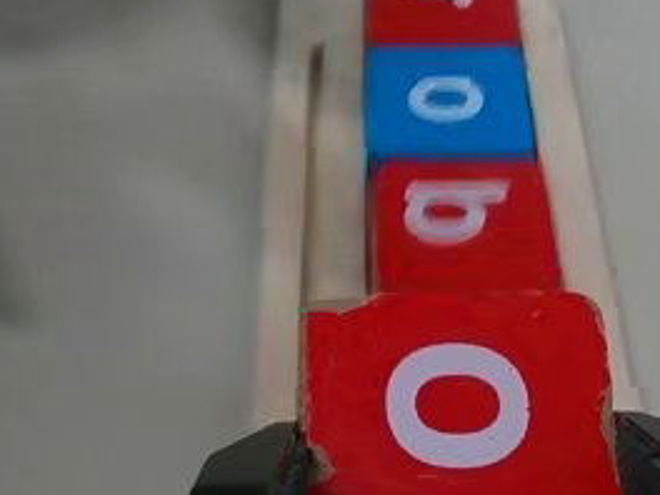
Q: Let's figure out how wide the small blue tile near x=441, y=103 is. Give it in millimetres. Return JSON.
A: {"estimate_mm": 31}
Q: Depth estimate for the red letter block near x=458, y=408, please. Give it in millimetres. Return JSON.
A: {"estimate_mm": 96}
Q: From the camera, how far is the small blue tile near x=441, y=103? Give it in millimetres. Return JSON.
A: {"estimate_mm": 190}
